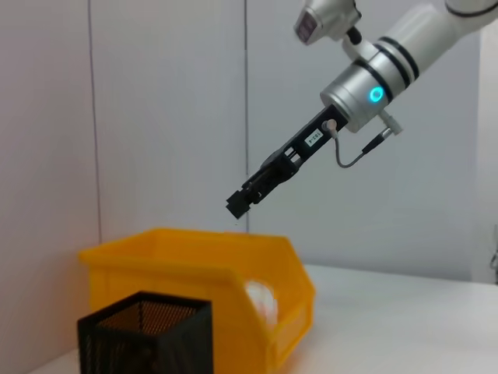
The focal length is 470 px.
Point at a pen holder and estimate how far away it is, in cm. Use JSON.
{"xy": [145, 334], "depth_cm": 31.4}
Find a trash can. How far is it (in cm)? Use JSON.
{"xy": [194, 265], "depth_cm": 44.3}
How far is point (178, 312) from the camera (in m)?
0.382
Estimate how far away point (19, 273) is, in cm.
47.4
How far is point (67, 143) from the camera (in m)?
0.522
